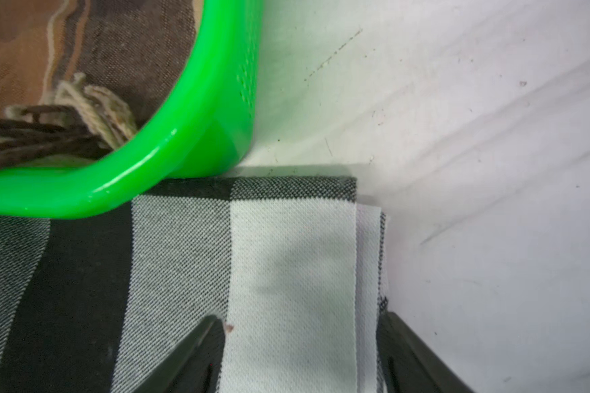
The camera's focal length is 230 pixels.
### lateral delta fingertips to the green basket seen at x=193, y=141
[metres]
left 0.035

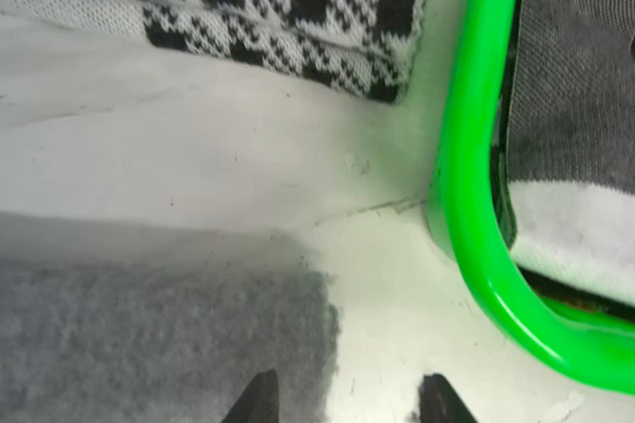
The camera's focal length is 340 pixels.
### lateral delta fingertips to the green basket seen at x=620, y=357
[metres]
right 0.095

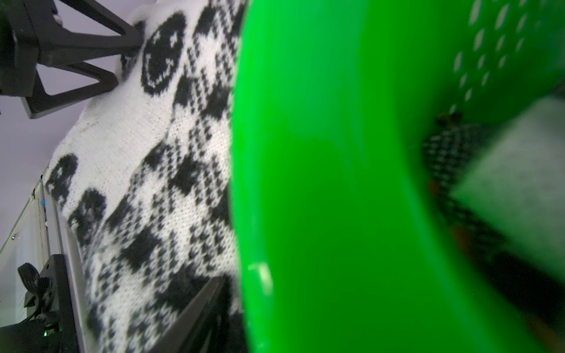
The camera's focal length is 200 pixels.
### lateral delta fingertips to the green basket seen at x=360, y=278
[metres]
right 0.017

